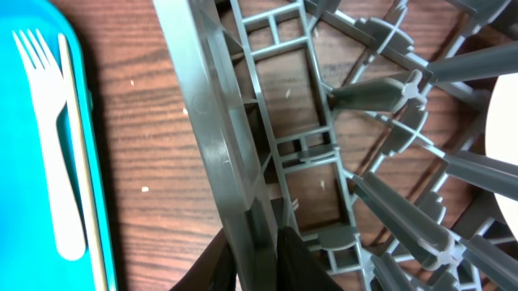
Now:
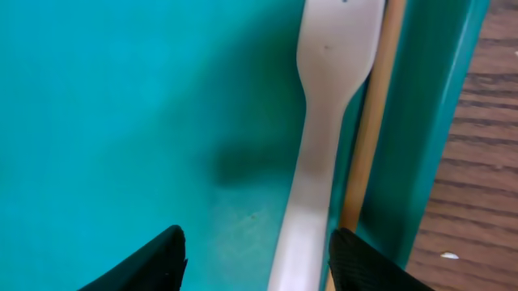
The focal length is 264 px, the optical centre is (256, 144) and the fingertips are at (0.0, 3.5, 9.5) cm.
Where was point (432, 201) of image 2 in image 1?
[127, 161]
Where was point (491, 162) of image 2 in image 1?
[143, 134]
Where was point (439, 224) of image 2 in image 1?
[135, 173]
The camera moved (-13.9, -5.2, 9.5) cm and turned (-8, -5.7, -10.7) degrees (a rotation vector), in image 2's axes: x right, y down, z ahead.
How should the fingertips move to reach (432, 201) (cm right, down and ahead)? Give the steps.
Same point in image 1: (127, 161)
Lens distortion: small
Corrected for the turn = (127, 161) rotated by (8, 5.7, 10.7) degrees = (160, 103)
Parallax in x = 160 - 432 = -272 px
Pixels from centre = 160 - 256 = -96 px
Depth = (focal length × move right - pixels from centre × move ahead) / parallax = (264 × (-13.9) - (-96) × 9.5) / (-272) = (-3669.6 - (-912)) / (-272) = -2757.6 / (-272) = 10.1 cm
Right of the camera = (x - centre x) × depth / focal length = (432 - 256) × 10.1 / 264 = 6.7 cm
Down from the camera = (y - centre y) × depth / focal length = (201 - 144) × 10.1 / 264 = 2.2 cm
From the fingertips = (right, down, depth) - fingertips = (6.7, 2.2, 10.1) - (0.0, 3.5, 9.5) = (6.7, -1.3, 0.6) cm
Would closing now pinch that exact spot? no
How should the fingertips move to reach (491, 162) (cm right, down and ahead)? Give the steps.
Same point in image 1: (143, 134)
Lens distortion: small
Corrected for the turn = (143, 134) rotated by (8, 5.7, 10.7) degrees = (178, 80)
Parallax in x = 178 - 491 = -313 px
Pixels from centre = 178 - 256 = -78 px
Depth = (focal length × move right - pixels from centre × move ahead) / parallax = (264 × (-13.9) - (-78) × 9.5) / (-313) = (-3669.6 - (-741)) / (-313) = -2928.6 / (-313) = 9.4 cm
Right of the camera ≈ 8.5 cm
Down from the camera ≈ 0.6 cm
From the fingertips = (right, down, depth) - fingertips = (8.5, 0.6, 9.4) - (0.0, 3.5, 9.5) = (8.5, -2.9, -0.1) cm
Would closing now pinch that exact spot? no
